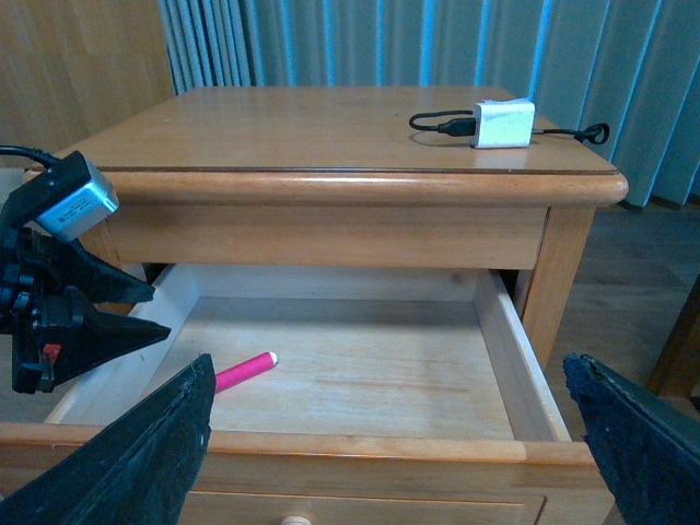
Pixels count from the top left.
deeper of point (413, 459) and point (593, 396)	point (413, 459)
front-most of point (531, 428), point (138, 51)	point (531, 428)
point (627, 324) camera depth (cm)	101.0
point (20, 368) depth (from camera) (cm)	24.6
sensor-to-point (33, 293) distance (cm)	25.6
